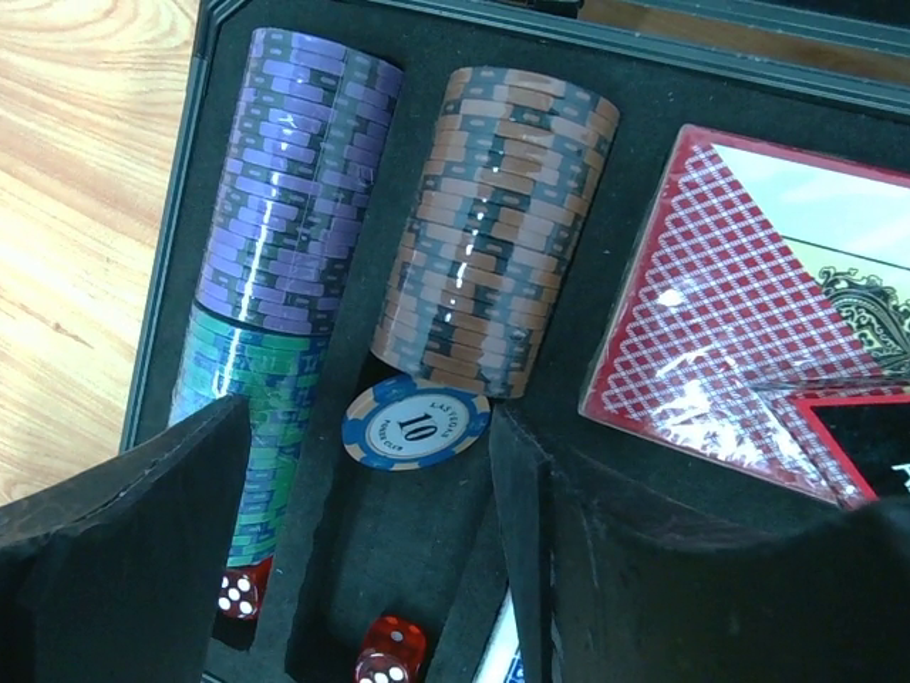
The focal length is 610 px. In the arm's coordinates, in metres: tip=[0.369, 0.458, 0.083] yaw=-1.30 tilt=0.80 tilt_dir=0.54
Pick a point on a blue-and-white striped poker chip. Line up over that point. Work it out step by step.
Blue-and-white striped poker chip: pixel (415, 424)
Spot straight below the gripper: (370, 409)
Offset right in the image ≈ 0.009 m
Offset up in the image ≈ -0.007 m
Image right, in the arm's axes = (cos(yaw), sin(yaw)) = (cos(-1.30), sin(-1.30)) = (0.267, -0.964)
Image up, in the arm's axes = (-sin(yaw), cos(yaw)) = (0.964, 0.267)
Move = offset right × image right + offset up × image up = 0.009 × (0.267, -0.964) + (-0.007) × (0.964, 0.267) = (-0.004, -0.011) m
Target = tip + move = (0.369, 0.458) + (-0.004, -0.011) = (0.365, 0.447) m
Distance to move = √((-0.004)² + (-0.011)²) = 0.012 m
Lined up before moving (within 0.02 m)? 0.012 < 0.02, so yes
